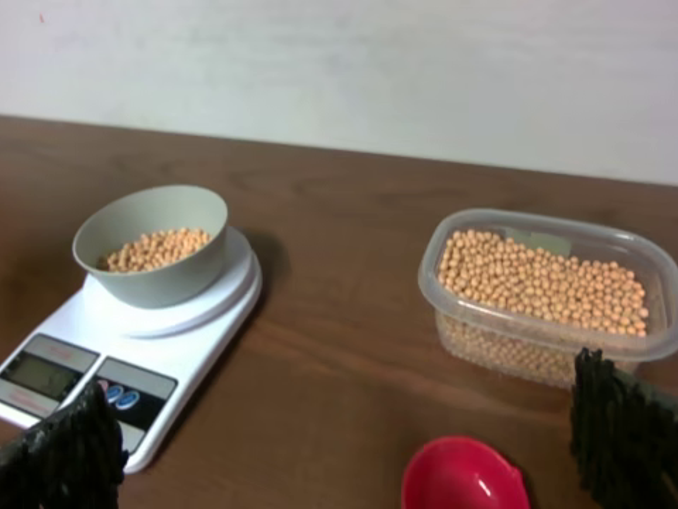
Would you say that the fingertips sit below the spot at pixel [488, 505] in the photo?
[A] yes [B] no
[B]

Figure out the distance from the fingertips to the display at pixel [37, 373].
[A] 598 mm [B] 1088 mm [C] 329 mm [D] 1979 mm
[C]

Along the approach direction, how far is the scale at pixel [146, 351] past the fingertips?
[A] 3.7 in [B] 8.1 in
[B]

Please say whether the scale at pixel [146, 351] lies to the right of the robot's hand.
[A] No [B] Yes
[A]

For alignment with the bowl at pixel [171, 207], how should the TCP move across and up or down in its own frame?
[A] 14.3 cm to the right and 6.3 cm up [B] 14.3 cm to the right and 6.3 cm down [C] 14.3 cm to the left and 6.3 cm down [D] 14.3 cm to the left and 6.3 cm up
[C]

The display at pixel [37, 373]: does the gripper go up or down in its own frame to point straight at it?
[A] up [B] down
[B]

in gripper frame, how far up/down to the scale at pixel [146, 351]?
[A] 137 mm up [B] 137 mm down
[B]

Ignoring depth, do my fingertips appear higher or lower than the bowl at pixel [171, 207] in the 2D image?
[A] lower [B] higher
[A]

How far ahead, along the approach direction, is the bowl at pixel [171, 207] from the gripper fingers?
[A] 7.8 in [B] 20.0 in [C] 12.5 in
[C]

